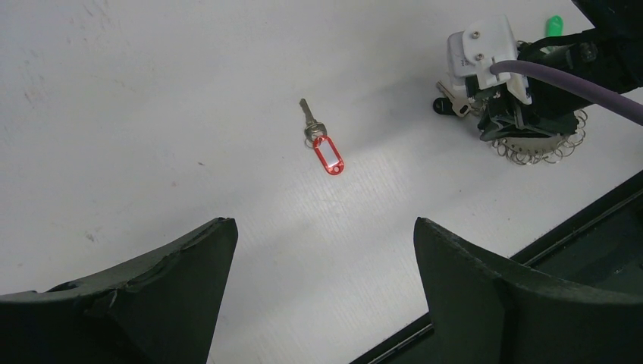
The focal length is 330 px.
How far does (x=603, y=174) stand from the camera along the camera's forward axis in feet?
1.426

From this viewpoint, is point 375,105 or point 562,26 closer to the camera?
point 375,105

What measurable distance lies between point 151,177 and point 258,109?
13.7cm

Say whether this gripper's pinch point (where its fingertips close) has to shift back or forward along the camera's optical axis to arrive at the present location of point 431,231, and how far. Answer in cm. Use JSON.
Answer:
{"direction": "back", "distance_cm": 2.5}

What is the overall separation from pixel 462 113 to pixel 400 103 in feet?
0.263

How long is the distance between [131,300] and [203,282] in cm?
4.2

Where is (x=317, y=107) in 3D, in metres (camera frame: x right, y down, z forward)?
(-0.010, -0.090, 0.386)

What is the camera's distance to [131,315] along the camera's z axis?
7.2 cm

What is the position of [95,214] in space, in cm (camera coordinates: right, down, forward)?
(-24.1, 3.1, 34.1)

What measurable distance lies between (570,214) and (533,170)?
76mm

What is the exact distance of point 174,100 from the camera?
0.363 metres

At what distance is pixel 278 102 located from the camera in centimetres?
38.0

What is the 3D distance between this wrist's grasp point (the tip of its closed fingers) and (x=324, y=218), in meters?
0.227

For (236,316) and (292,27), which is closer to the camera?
(236,316)

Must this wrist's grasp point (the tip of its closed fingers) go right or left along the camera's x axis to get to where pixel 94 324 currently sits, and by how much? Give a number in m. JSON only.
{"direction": "left", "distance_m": 0.042}

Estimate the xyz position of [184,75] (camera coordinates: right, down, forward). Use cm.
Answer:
(-15.9, -12.2, 36.7)

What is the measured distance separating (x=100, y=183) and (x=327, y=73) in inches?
10.93

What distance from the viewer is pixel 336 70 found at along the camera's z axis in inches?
15.50

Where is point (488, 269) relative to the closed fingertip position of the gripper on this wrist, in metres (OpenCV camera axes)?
(0.044, 0.004, -0.064)

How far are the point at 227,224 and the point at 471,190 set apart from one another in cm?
34.4

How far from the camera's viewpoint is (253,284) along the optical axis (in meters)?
0.357

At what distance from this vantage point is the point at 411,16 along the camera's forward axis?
16.34 inches

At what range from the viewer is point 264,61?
0.382 metres

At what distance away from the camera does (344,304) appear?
0.370 metres
